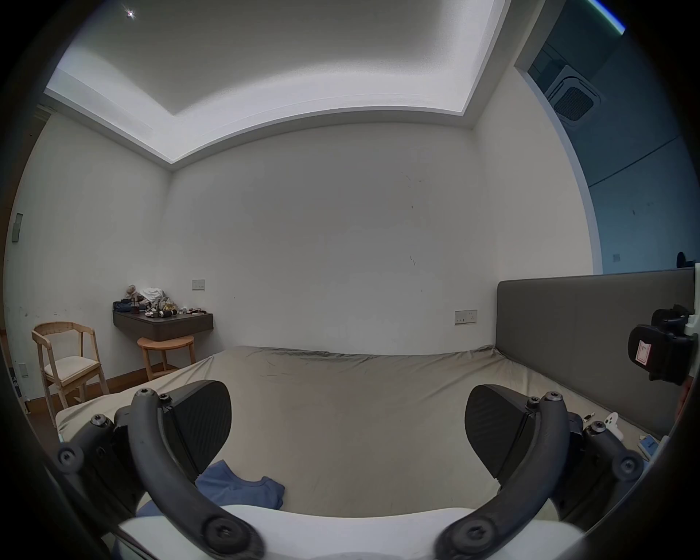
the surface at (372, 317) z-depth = 4.6 feet.
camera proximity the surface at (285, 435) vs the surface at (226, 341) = The surface at (285, 435).
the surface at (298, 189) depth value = 4.9 feet.
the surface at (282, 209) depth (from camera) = 4.9 feet.
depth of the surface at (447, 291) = 4.4 feet.
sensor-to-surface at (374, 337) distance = 4.6 feet.
